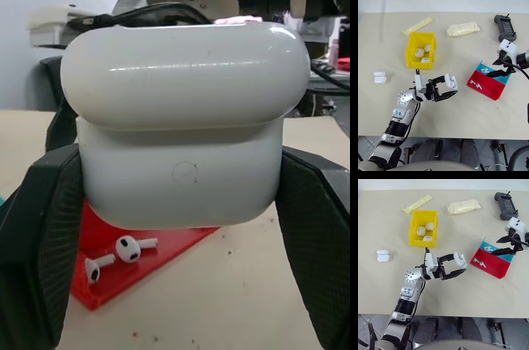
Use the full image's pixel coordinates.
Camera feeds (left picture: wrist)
Question: Looking at the white case located at (x=183, y=132), how wide is it?
a) 50 mm
b) 29 mm
Answer: a)

